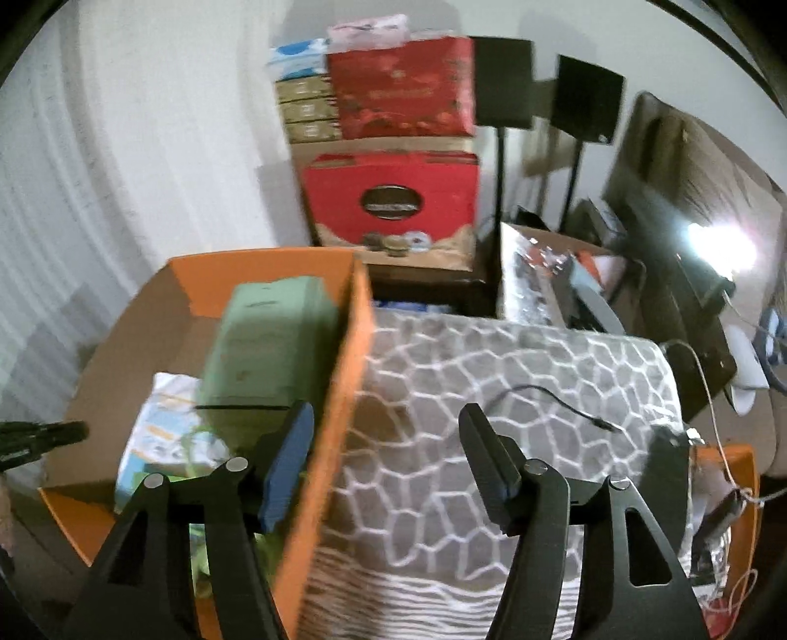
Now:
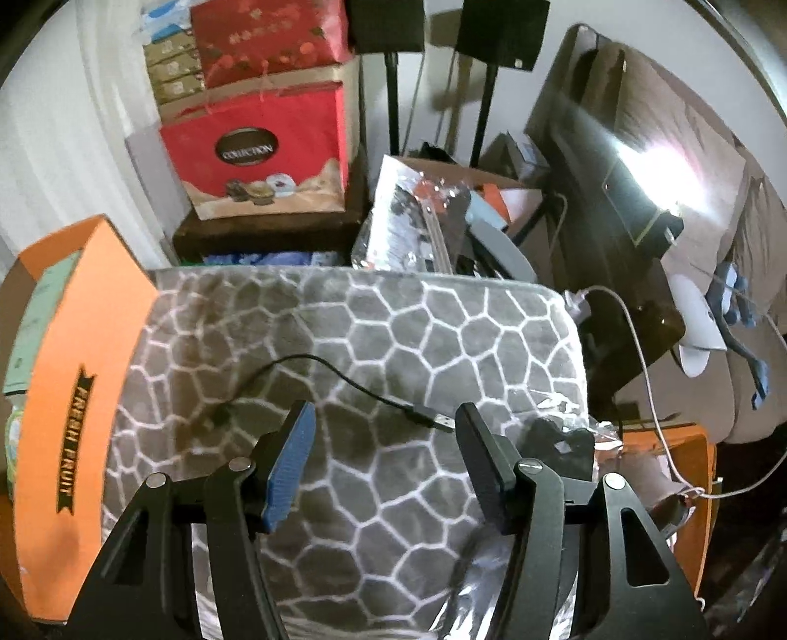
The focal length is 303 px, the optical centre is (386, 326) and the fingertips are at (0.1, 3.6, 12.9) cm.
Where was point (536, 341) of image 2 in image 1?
[652, 378]
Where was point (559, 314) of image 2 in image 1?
[661, 359]
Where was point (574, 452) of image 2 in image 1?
[680, 447]
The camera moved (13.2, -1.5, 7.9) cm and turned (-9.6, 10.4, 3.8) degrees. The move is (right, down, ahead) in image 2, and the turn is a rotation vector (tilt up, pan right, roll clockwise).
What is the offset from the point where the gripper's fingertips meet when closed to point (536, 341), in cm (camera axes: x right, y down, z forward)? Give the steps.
Same point in image 1: (652, 378)
Lens distortion: too large to triangulate
Depth ~ 20.0 cm
Right of the camera ~ 10.8 cm
Down from the camera ~ 1.1 cm
From the fingertips = (right, down, depth) - fingertips = (10.8, 1.1, 20.0) - (0.1, 3.6, 12.9) = (10.7, -2.5, 7.1) cm
Between the fingers? no
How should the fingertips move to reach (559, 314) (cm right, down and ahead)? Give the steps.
Same point in image 1: (661, 359)
Lens distortion: too large to triangulate
Depth ~ 21.3 cm
Right of the camera ~ 13.7 cm
Down from the camera ~ -1.0 cm
From the fingertips = (right, down, depth) - fingertips = (13.7, -1.0, 21.3) - (0.1, 3.6, 12.9) = (13.6, -4.6, 8.4) cm
Between the fingers? no
